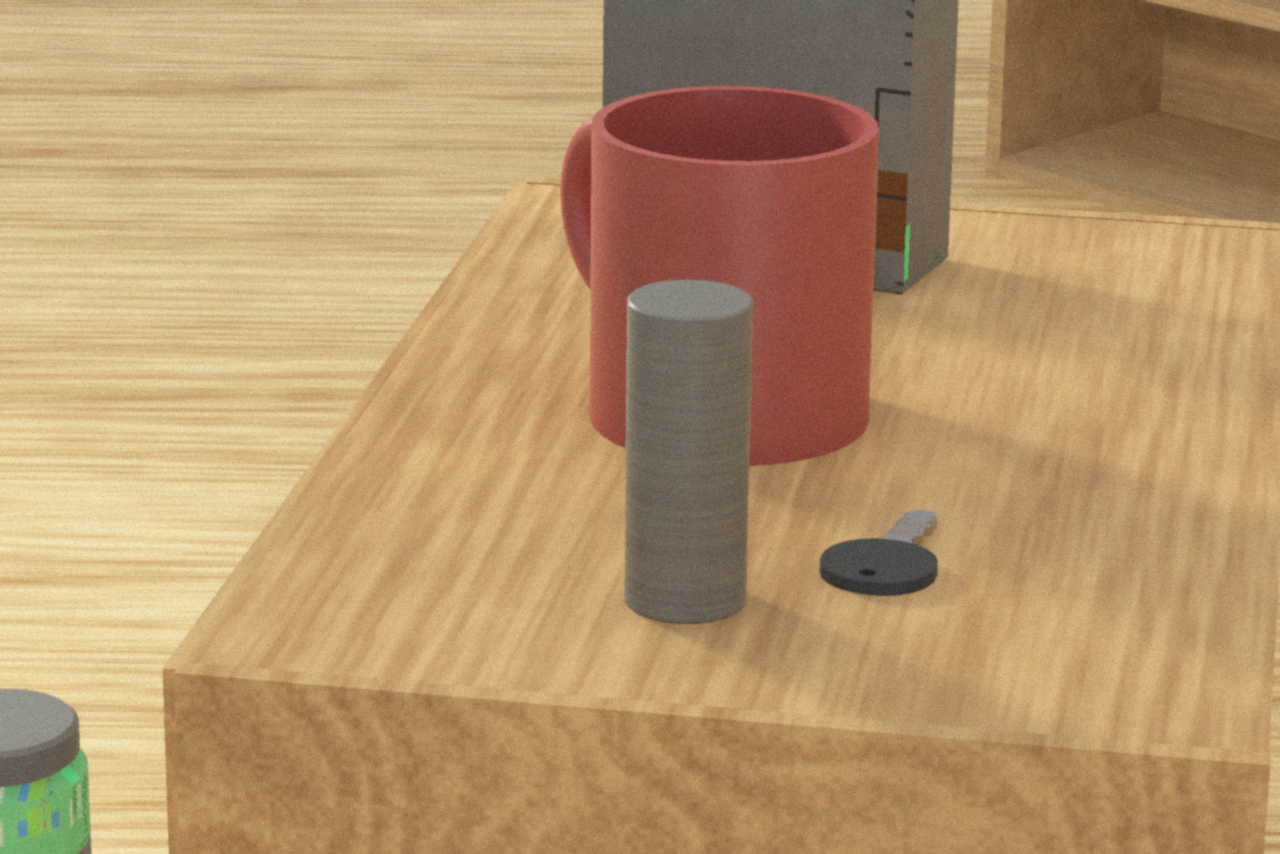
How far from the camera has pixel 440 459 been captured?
0.949 meters

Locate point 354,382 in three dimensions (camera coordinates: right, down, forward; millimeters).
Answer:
(-162, -25, 2200)

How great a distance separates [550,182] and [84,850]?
1.487 ft

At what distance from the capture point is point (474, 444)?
3.146 ft

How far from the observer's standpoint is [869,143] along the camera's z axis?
0.940m

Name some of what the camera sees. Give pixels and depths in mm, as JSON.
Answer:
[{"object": "key", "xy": [884, 559], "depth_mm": 883}, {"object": "mug", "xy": [738, 240], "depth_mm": 927}]

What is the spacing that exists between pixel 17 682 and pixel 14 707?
0.305 metres

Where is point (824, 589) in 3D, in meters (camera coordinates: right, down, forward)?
(0.042, 0.037, 0.874)

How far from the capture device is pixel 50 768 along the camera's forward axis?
147.9 centimetres

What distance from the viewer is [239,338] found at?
2269 millimetres

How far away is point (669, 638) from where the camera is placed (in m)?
0.847

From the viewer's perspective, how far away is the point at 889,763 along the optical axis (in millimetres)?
804

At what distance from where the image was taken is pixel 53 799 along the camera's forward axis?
4.858 ft

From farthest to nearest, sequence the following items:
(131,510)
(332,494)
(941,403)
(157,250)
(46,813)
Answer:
(157,250)
(131,510)
(46,813)
(941,403)
(332,494)

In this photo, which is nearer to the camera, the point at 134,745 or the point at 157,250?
the point at 134,745

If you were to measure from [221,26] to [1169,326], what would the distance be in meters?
1.972

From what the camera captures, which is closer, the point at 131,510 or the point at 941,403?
the point at 941,403

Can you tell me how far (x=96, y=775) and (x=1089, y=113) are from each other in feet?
3.766
